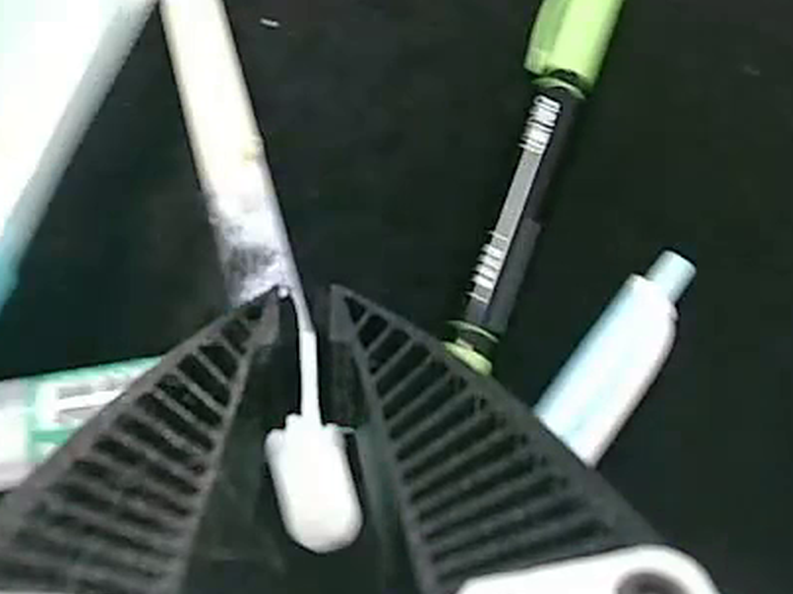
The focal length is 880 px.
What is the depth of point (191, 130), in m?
0.198
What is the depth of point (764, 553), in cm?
17.7
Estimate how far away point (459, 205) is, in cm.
19.8
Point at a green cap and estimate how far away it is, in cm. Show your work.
Location: (571, 32)
Edge pixels: (543, 3), (612, 27)
Size in pixels = √((612 − 543)² + (27 − 3)²) = 73 px
True size ≈ 1.8 cm
Distance from the camera = focal length × true size / size in pixels = 880 × 1.8 / 73 = 21.7 cm
